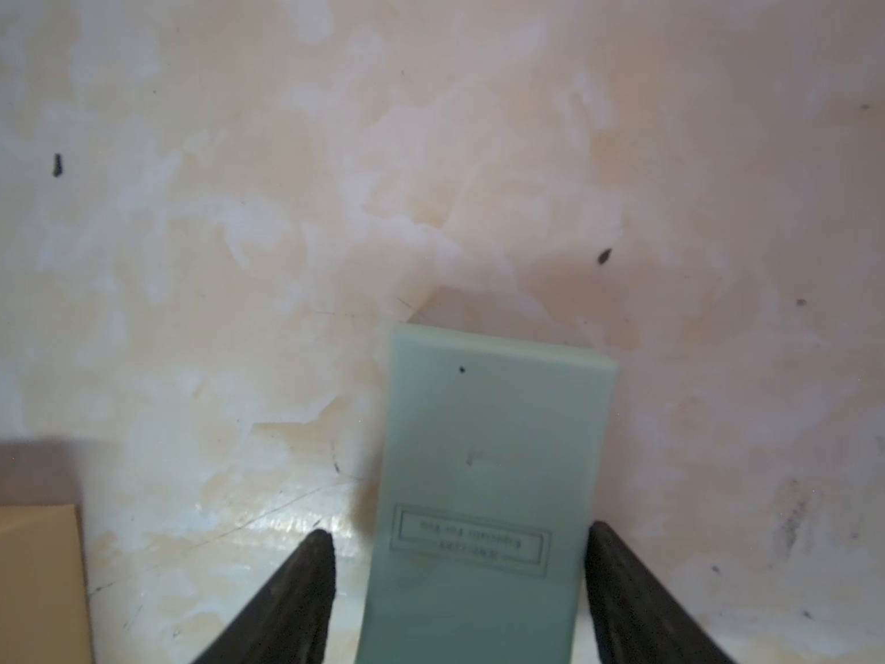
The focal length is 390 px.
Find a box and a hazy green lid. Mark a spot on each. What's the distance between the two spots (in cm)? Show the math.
Box: pixel (13, 595), depth: about 9.9 cm
Hazy green lid: pixel (488, 475), depth: about 8.7 cm
Gap across the image: about 12.6 cm
Depth gap = 9.9 - 8.7 = 1.2 cm
Straight-line distance = sqrt(gap across the image^2 + depth gap^2) = sqrt(12.6^2 + 1.2^2) = 12.7 cm
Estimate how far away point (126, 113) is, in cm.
10.9
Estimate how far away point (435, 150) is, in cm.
10.3
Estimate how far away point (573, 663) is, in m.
0.106
